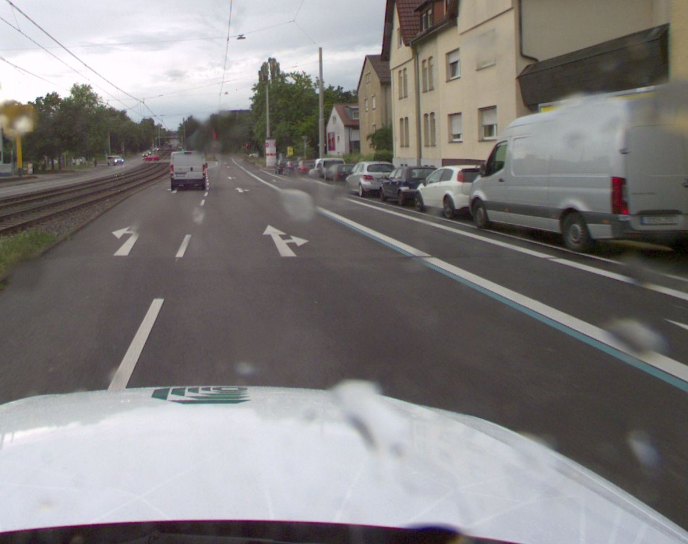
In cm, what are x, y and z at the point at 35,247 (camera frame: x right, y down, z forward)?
(-538, -31, 943)

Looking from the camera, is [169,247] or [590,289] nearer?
[590,289]

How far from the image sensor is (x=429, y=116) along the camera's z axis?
35682mm

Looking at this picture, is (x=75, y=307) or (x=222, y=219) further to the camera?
(x=222, y=219)

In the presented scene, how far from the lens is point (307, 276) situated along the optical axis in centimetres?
830

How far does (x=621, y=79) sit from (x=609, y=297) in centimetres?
1372

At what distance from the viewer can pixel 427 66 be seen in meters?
35.6

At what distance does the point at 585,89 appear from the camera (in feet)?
68.1

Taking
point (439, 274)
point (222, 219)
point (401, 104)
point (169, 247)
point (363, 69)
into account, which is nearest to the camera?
point (439, 274)

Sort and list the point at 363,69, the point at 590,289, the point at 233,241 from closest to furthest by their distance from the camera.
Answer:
the point at 590,289 < the point at 233,241 < the point at 363,69

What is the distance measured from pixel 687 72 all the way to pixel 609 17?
913 cm

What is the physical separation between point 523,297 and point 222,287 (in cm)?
342

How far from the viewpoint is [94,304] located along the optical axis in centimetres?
624

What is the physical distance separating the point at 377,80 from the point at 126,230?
45.9m

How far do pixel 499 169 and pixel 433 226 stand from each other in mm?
1950

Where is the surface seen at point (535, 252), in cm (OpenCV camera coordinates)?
(306, -41, 1115)

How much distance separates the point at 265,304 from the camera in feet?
21.4

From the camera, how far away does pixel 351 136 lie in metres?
80.4

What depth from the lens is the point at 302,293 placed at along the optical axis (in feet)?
24.0

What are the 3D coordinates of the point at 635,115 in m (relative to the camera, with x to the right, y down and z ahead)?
(4.34, -2.47, 10.23)

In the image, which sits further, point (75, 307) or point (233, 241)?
point (233, 241)

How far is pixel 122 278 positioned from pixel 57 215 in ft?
36.0

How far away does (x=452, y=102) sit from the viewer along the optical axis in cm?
3168
